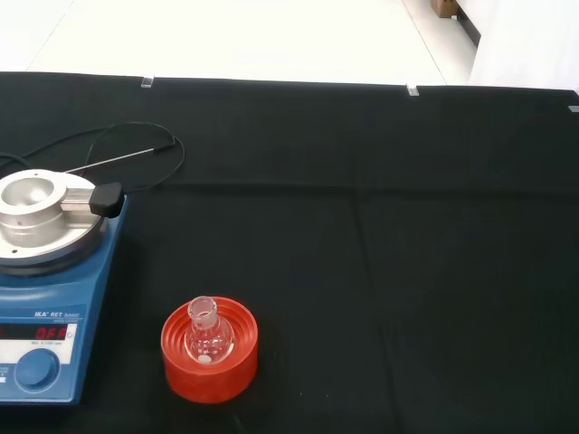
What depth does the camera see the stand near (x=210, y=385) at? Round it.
Approximately 52cm.
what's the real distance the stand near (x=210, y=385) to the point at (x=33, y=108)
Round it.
Approximately 62cm.
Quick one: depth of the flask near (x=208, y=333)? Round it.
Approximately 53cm.
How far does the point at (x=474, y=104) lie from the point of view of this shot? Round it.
Approximately 102cm.
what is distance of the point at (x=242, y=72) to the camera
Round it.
Approximately 253cm.
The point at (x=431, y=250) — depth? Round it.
Approximately 72cm.
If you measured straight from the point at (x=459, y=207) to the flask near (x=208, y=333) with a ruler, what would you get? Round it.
Approximately 43cm.
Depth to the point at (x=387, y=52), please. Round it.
Approximately 280cm.
